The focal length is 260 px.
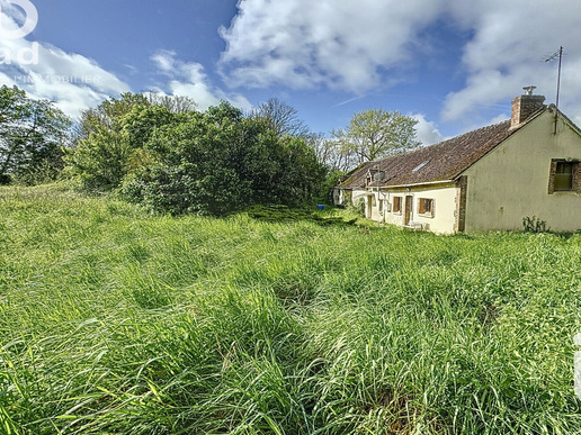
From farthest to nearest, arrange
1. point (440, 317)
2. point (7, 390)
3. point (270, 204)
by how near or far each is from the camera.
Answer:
point (270, 204)
point (440, 317)
point (7, 390)

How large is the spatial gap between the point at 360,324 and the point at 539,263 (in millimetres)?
3707

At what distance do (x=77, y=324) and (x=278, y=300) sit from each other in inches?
75.8

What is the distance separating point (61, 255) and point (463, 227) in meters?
13.2

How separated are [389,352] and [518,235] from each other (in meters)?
10.7

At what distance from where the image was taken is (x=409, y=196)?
49.0 feet

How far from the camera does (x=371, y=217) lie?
1986cm

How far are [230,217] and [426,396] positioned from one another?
9787 mm

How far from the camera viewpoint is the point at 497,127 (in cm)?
1372

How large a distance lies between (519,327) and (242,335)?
2.57 metres

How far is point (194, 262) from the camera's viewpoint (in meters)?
4.71

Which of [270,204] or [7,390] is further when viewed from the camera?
[270,204]

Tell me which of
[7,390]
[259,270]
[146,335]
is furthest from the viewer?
[259,270]

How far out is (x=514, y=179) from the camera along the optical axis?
1138 centimetres

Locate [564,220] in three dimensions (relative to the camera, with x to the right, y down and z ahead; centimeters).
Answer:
(1250, 13, 1157)

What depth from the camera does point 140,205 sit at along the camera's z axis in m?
12.1

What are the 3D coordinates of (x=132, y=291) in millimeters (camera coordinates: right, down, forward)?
(-1846, 867, 3218)

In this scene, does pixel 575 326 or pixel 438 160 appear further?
pixel 438 160

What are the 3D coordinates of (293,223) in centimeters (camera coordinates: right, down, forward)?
(14, 18, 924)

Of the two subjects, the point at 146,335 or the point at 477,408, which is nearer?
the point at 477,408

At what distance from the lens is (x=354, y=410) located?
1.86 metres

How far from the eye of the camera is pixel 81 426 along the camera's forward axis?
5.02 ft

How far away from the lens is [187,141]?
11906mm
